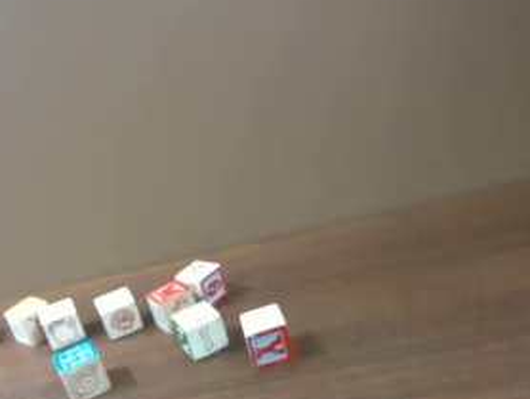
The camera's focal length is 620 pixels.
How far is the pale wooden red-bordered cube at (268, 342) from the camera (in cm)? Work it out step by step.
Physical span ≈ 4.0 cm
Endpoints: (259, 310), (275, 364)
Span in pixels = √((275 - 259)² + (364 - 310)²) = 56 px
Distance from the camera = focal length · physical span / span in pixels = 620 · 4.0 / 56 = 44.3 cm
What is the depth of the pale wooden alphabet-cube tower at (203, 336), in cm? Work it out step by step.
Physical span ≈ 3.7 cm
Endpoints: (191, 308), (210, 353)
Span in pixels = √((210 - 191)² + (353 - 308)²) = 49 px
Distance from the camera = focal length · physical span / span in pixels = 620 · 3.7 / 49 = 46.8 cm
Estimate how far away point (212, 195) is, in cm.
62.5
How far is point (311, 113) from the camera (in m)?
0.593
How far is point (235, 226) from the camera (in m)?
0.640
